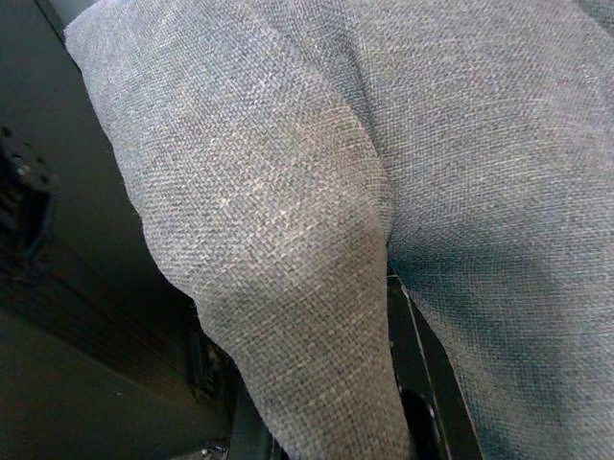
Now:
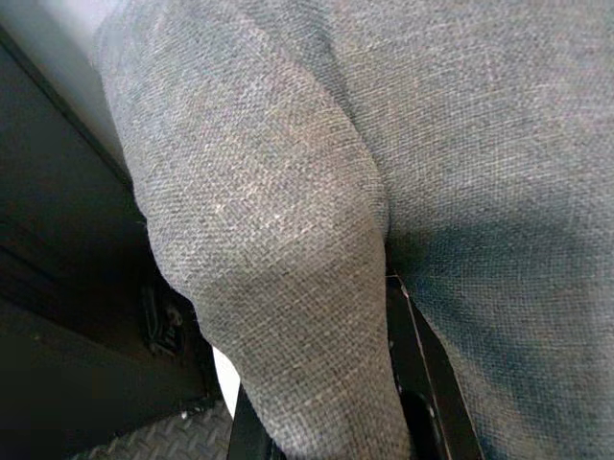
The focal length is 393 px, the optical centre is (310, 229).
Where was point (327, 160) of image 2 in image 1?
moved
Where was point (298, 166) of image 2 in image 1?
moved
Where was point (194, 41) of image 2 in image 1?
moved
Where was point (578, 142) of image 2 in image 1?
moved
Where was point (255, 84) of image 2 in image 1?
moved
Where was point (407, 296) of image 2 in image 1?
on the gripper
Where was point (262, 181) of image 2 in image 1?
moved
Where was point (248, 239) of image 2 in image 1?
moved
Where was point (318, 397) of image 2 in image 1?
moved
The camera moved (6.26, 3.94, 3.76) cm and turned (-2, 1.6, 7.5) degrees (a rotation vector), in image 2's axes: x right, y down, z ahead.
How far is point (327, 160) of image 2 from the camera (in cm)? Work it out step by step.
Same point in image 1: it moved, so can't triangulate
Estimated depth ≈ 6.6 cm
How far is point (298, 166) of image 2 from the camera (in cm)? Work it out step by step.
Same point in image 1: it moved, so can't triangulate
Estimated depth ≈ 6.4 cm
